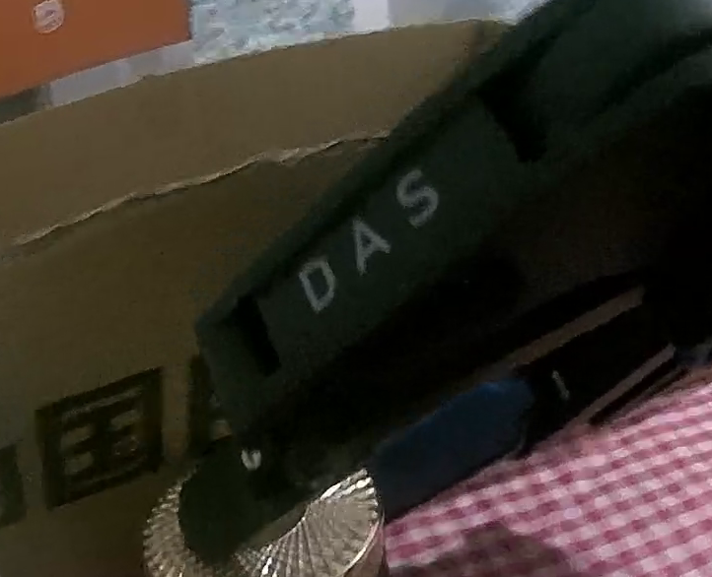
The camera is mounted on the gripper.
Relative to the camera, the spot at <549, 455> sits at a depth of 9 inches.
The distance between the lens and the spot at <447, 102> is 3 inches.
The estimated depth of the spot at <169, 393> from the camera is 7 inches.
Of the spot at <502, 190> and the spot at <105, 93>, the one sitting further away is the spot at <105, 93>.
